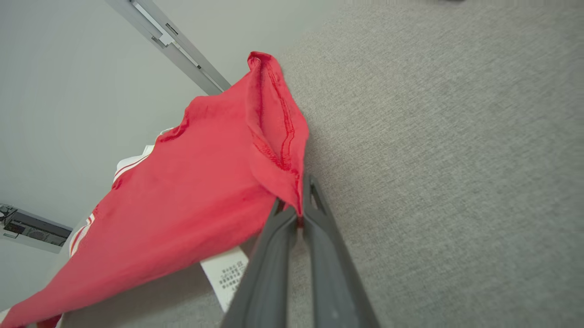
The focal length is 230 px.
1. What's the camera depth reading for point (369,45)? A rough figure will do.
22 centimetres
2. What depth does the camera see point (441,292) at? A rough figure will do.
10 centimetres
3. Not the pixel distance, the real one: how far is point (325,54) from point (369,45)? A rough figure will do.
5 centimetres
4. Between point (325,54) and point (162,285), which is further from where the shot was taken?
point (325,54)
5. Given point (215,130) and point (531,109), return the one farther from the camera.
point (215,130)
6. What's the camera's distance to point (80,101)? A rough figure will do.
67 centimetres
